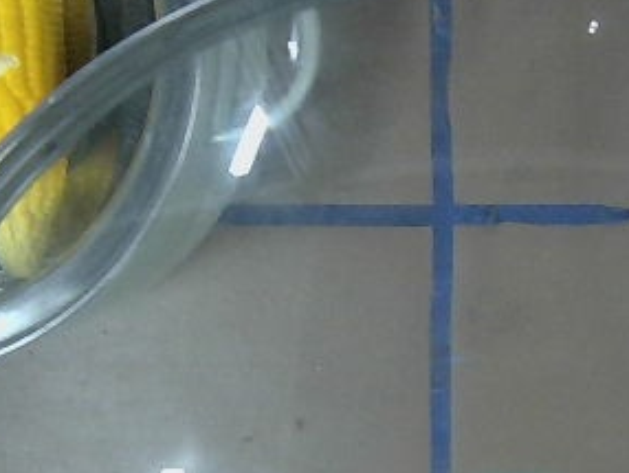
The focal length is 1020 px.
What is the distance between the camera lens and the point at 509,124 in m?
0.469

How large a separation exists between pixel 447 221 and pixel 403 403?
0.299 ft

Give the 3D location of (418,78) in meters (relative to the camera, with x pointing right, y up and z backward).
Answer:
(0.049, 0.074, -0.472)

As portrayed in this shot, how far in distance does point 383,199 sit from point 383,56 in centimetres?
6.6

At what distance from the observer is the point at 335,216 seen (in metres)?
0.481

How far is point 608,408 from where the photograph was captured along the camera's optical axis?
477 millimetres

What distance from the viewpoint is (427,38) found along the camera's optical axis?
1.540ft

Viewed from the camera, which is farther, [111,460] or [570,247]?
[111,460]

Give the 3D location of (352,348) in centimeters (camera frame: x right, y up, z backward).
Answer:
(1.9, -5.4, -48.8)

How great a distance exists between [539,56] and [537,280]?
105 mm

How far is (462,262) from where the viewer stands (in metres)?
0.476

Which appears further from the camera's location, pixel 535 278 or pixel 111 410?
pixel 111 410

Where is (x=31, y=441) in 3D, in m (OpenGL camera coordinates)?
(-0.136, -0.100, -0.513)

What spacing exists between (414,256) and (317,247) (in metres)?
0.046

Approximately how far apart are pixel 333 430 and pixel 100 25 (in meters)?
0.213

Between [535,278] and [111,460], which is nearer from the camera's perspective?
[535,278]

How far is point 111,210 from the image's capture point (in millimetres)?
361

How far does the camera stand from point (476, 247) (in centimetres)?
47.5

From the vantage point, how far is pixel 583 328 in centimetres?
47.3

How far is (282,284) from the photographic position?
19.22 inches

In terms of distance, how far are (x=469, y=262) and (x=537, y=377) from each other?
2.56 inches
